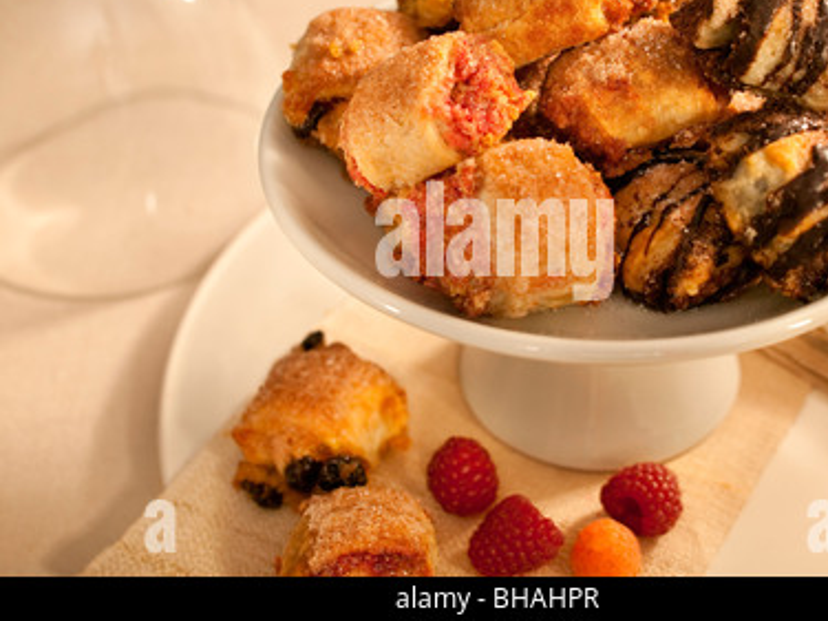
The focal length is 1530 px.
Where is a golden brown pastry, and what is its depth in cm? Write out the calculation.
Location: (522, 237)
Edge pixels: (396, 230), (612, 228)
Apparent size = √((612 - 396)² + (230 - 228)²) = 216 px
Actual size ≈ 6.3 cm
Distance from the camera = focal length × actual size / apparent size = 1530 × 6.3 / 216 = 44.6 cm
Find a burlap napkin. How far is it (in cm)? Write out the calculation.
Location: (442, 414)
Edge pixels: (85, 573), (793, 420)
Apparent size = √((793 - 85)² + (573 - 420)²) = 724 px
Actual size ≈ 24.9 cm
Distance from the camera = focal length × actual size / apparent size = 1530 × 24.9 / 724 = 52.6 cm
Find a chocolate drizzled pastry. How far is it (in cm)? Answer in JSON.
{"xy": [780, 29], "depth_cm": 43.8}
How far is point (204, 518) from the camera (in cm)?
50.6
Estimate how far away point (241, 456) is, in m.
0.524
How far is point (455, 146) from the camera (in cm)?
44.9
